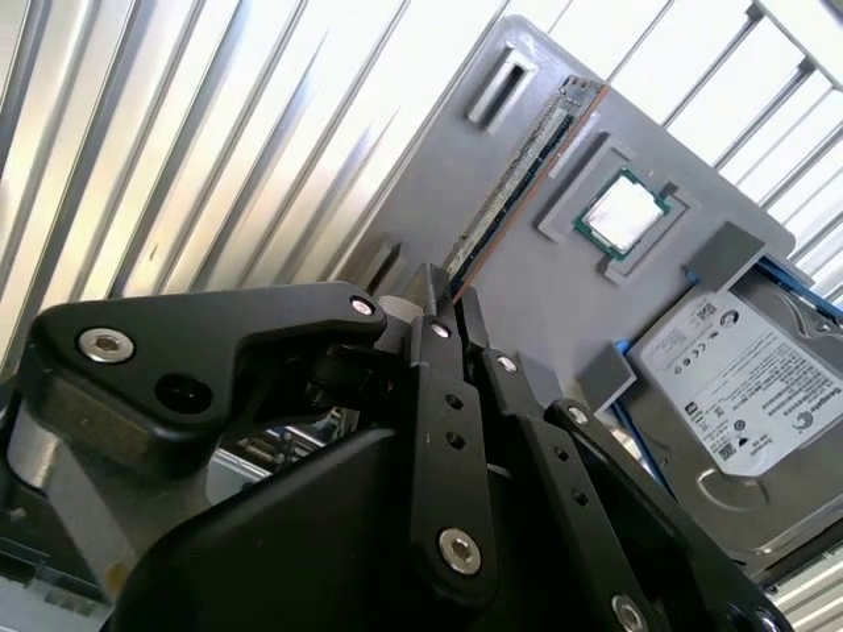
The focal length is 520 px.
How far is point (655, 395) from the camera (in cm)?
27.9
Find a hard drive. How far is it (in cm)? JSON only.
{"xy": [735, 400], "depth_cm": 23.7}
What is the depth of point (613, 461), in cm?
10.5
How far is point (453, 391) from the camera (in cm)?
9.5
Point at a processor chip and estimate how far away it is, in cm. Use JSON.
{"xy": [625, 211], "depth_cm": 27.0}
